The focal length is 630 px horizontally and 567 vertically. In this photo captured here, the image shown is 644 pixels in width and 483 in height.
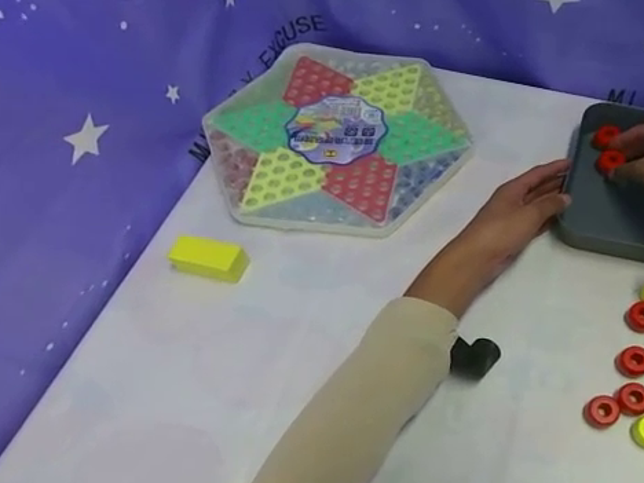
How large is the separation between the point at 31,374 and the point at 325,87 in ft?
1.349

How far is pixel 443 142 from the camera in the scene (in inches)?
25.76

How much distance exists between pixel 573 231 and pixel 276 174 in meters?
0.302

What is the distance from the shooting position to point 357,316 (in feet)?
1.925

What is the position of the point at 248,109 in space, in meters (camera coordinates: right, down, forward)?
(-0.076, -0.160, 0.727)

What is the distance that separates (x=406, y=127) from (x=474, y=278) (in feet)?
0.773

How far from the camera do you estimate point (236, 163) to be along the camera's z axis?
2.243ft

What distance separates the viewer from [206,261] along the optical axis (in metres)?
0.607

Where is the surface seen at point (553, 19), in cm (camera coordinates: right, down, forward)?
(23.6, -25.8, 62.1)

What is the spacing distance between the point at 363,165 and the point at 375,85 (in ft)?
0.394

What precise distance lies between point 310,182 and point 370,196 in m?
0.064

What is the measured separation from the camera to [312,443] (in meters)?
0.413

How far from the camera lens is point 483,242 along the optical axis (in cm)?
50.0

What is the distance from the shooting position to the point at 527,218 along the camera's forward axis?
51.8cm

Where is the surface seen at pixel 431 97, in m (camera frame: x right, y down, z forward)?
(0.119, -0.177, 0.687)

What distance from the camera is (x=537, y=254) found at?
1.873 feet

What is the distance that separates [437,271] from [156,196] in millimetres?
309

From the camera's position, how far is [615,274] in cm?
54.5
